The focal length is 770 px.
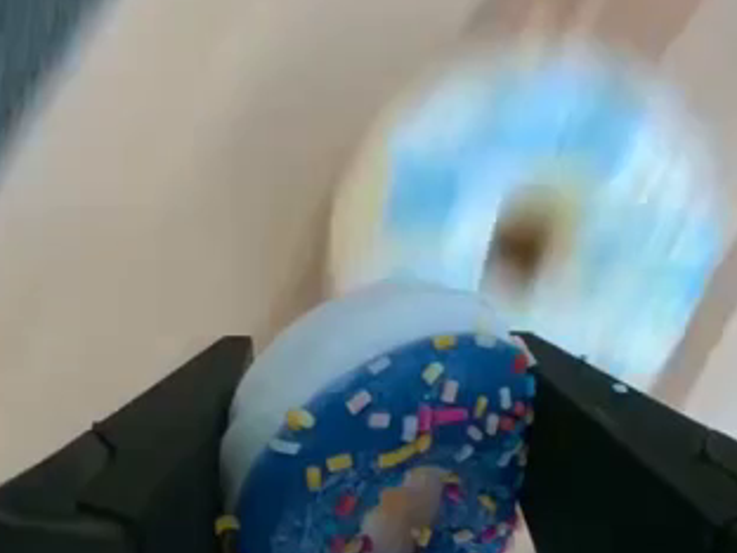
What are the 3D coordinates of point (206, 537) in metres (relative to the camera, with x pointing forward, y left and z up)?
(0.079, 0.017, -0.027)

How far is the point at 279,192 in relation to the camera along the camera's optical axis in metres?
0.156

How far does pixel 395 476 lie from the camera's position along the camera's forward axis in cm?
8.4

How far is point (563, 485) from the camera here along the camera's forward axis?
0.087 m

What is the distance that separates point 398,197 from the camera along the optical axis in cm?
14.2

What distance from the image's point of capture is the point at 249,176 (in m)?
0.154

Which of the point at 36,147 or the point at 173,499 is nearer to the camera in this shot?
the point at 173,499

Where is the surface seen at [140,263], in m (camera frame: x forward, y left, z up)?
(0.151, 0.046, 0.003)

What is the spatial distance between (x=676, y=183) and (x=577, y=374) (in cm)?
7.3

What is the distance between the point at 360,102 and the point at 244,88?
0.024 m

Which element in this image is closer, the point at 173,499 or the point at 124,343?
the point at 173,499

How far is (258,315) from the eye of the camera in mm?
160

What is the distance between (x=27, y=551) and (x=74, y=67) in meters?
0.120

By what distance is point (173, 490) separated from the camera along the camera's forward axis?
0.220ft

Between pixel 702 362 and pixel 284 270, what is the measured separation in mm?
105

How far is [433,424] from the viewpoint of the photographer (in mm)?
83

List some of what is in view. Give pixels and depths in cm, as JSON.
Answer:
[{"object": "small blue sprinkled donut", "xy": [383, 480], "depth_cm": 8.3}]

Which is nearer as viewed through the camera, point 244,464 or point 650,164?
point 244,464
